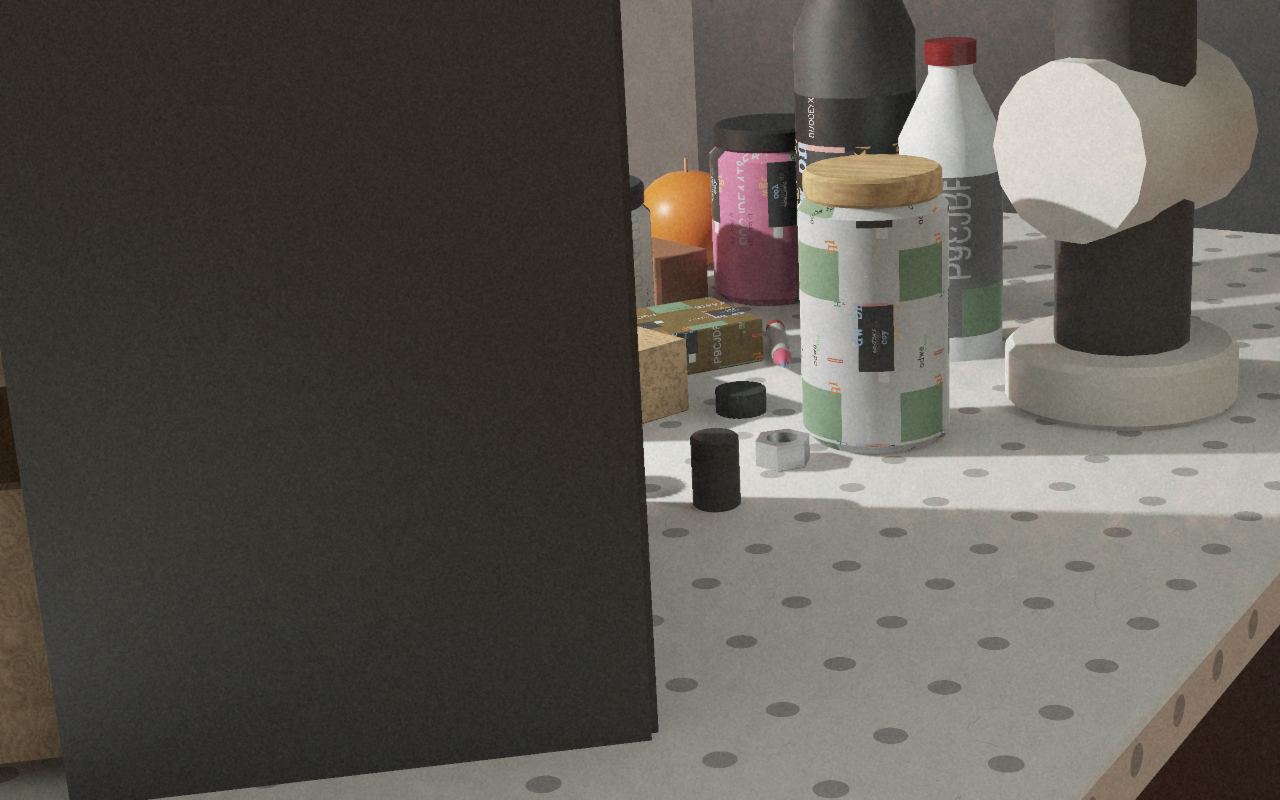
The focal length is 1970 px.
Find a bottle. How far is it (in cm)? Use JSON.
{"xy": [970, 189], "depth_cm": 115.0}
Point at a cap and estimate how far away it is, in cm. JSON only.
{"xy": [740, 399], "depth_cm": 109.3}
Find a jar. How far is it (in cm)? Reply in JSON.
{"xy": [755, 209], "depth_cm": 130.2}
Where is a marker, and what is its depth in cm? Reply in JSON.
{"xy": [778, 343], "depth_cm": 119.6}
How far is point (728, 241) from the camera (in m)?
1.321
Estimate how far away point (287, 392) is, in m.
0.674
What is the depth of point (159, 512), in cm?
67.9
